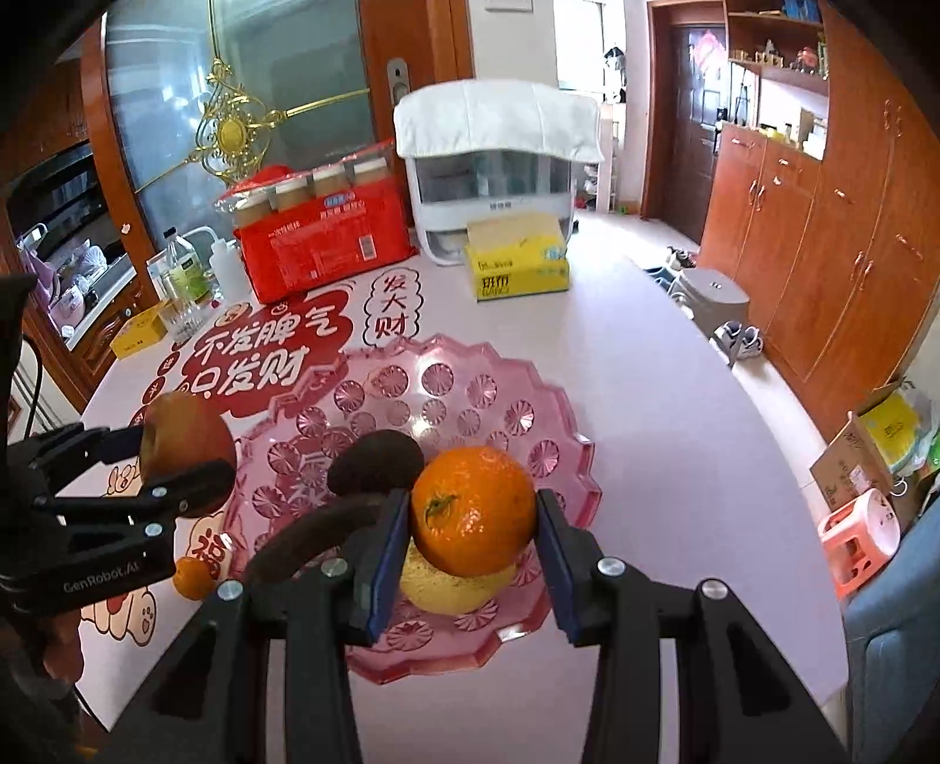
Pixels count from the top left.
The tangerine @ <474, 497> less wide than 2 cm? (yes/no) No.
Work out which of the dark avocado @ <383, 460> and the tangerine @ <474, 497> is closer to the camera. tangerine
